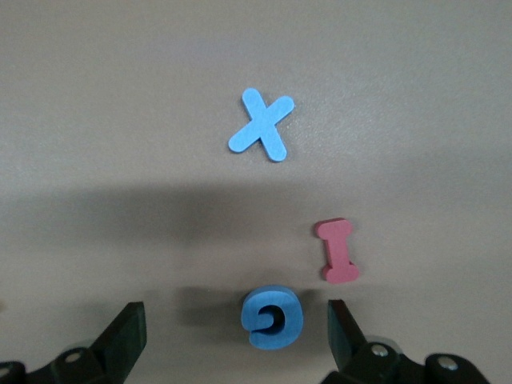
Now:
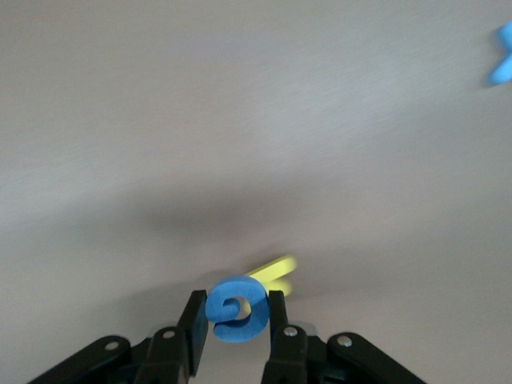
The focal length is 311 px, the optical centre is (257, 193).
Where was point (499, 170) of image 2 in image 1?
[260, 239]
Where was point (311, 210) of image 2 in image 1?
[43, 247]
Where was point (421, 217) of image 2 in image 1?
[166, 276]
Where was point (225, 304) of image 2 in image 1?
moved
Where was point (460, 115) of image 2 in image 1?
[222, 172]
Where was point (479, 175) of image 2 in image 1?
[237, 242]
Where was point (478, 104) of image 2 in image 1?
[244, 163]
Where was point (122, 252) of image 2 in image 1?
out of view
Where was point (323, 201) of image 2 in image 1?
[58, 240]
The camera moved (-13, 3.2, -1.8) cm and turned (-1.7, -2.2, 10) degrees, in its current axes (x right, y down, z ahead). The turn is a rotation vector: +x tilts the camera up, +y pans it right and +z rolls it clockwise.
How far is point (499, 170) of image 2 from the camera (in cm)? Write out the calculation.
In image 1: (260, 239)
Lens distortion: small
Without the rotation = (260, 239) rotated by (1.7, 2.2, -10) degrees = (279, 227)
Parallax in x = 279 - 499 = -220 px
Pixels from centre = 279 - 257 = 22 px
Depth = (focal length · move right - pixels from centre · move ahead) / parallax = (311 · (-13) - 22 · (-1.8)) / (-220) = (-4043 - (-39.6)) / (-220) = -4003.4 / (-220) = 18.2 cm
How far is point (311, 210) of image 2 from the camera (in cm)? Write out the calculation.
In image 1: (43, 247)
Lens distortion: small
Without the rotation = (43, 247) rotated by (1.7, 2.2, -10) degrees = (73, 271)
Parallax in x = 73 - 311 = -238 px
Pixels from centre = 73 - 257 = -184 px
Depth = (focal length · move right - pixels from centre · move ahead) / parallax = (311 · (-13) - (-184) · (-1.8)) / (-238) = (-4043 - 331.2) / (-238) = -4374.2 / (-238) = 18.4 cm
